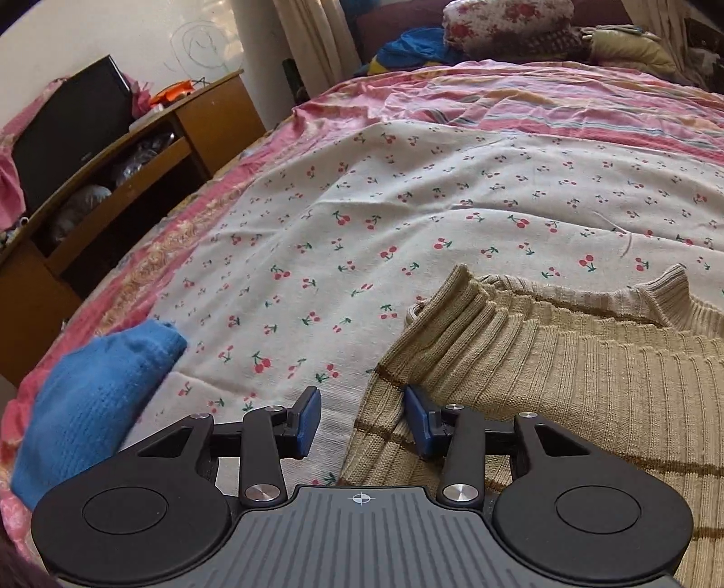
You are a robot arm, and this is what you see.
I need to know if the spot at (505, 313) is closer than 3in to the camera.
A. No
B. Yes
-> A
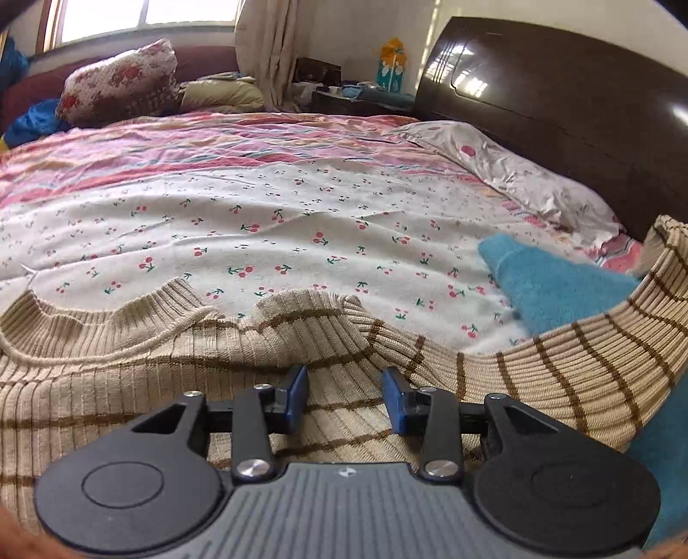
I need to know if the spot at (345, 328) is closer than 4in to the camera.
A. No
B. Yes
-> A
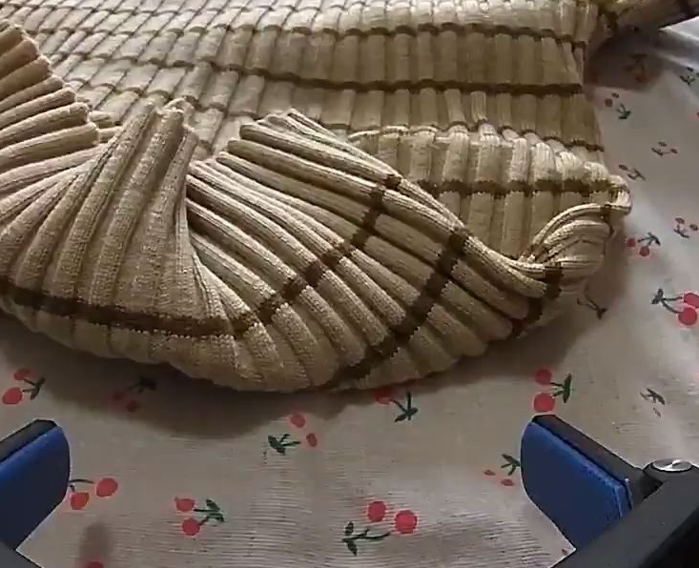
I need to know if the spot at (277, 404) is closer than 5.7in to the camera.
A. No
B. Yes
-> A
